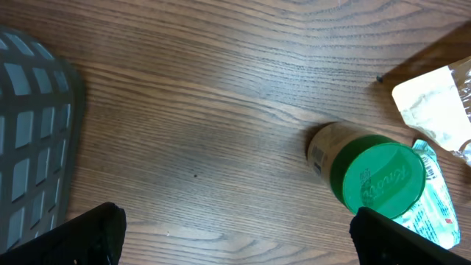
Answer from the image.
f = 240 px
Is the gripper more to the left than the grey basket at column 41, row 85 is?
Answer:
no
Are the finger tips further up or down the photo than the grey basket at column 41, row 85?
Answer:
down
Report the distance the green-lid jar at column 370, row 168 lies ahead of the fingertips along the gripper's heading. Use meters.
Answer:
about 0.078 m
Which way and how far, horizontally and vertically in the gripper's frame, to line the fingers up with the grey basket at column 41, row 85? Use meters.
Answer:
0.130 m to the left, 0.031 m up
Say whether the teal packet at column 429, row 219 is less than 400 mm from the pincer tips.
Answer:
yes
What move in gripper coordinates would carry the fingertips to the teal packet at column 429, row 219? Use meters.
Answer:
0.205 m to the right, 0.121 m down, 0.115 m forward
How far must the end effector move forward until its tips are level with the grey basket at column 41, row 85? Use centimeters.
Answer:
about 8.5 cm
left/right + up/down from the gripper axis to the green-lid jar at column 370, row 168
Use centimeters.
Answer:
10.1 cm to the right, 3.0 cm down
